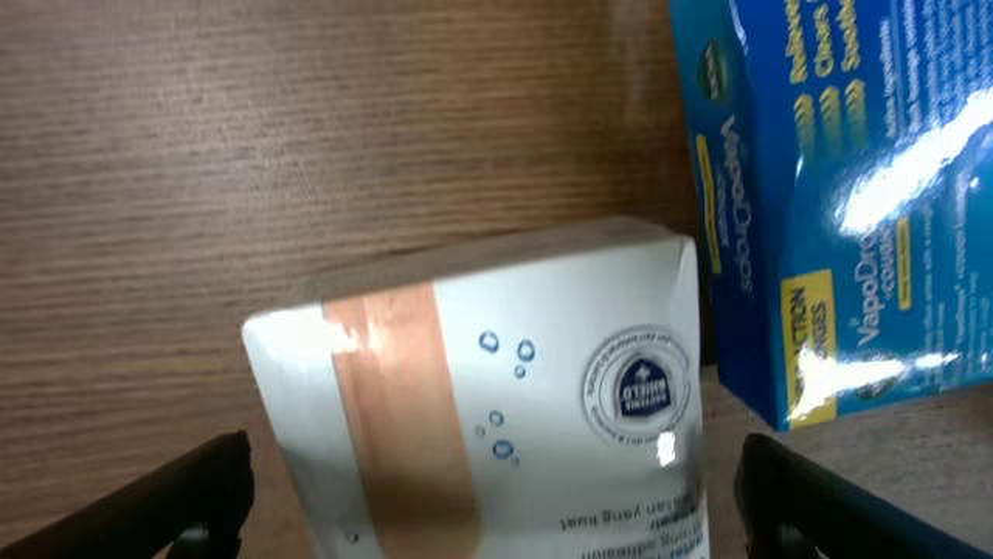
Estimate the gripper-frame move that brings the fingertips to the box seen at <840, 98>. In mm, please. Right by 62 millimetres, up by 62 millimetres, forward by 24 millimetres
